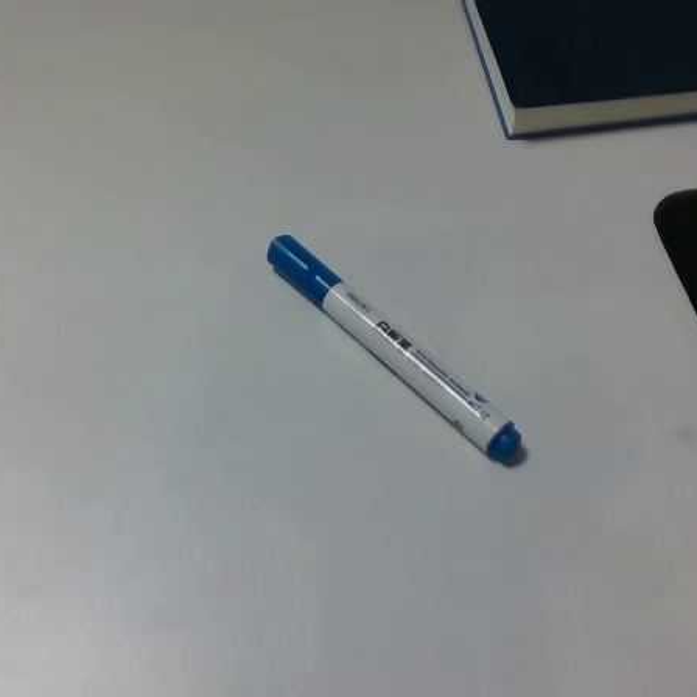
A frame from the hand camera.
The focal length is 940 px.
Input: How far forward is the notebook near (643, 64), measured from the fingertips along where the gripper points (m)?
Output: ~0.399 meters
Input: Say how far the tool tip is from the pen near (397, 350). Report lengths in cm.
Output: ~26.4 centimeters
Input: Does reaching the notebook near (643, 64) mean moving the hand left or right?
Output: Right
